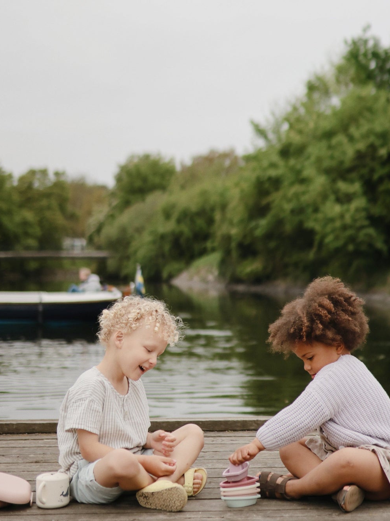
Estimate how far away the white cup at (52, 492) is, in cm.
300.2
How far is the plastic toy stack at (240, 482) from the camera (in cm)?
303.5
